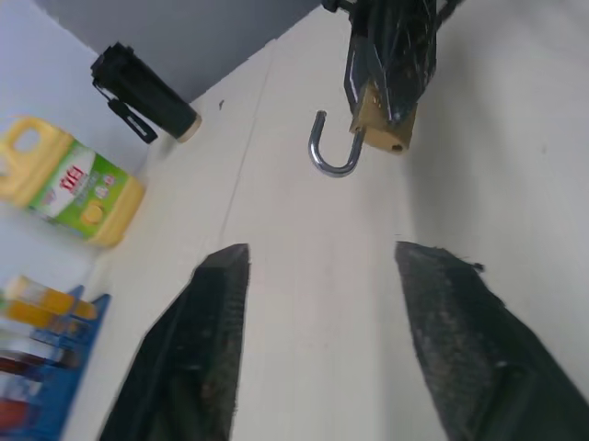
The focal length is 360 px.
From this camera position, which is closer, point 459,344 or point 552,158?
point 459,344

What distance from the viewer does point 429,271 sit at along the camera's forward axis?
0.080 metres

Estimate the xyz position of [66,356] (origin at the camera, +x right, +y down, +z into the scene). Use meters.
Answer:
(-0.268, 0.159, 0.421)

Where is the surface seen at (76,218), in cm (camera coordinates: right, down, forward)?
(-31.9, -0.6, 52.6)

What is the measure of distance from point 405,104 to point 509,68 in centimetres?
17.9

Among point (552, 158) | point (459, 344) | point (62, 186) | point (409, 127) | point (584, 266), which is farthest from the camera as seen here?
point (62, 186)

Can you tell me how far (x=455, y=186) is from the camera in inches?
9.09

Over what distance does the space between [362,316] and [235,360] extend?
16.2 cm

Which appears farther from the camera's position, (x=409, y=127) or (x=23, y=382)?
(x=23, y=382)

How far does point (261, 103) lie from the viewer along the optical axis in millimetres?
497

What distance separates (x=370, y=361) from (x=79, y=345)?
390mm

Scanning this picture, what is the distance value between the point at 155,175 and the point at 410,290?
0.615m

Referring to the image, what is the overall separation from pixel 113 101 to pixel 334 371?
1.744 feet

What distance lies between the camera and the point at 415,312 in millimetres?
89

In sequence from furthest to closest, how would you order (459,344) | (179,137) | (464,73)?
(179,137) > (464,73) > (459,344)

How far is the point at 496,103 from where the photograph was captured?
0.793 feet

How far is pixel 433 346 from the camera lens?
3.05 inches

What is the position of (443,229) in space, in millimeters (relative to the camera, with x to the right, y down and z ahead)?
(91, 4, 222)

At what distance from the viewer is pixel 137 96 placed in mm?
550

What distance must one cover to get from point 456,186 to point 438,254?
0.534 feet

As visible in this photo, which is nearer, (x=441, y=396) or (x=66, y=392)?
(x=441, y=396)

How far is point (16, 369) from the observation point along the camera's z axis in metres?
0.406

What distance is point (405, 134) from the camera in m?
0.132
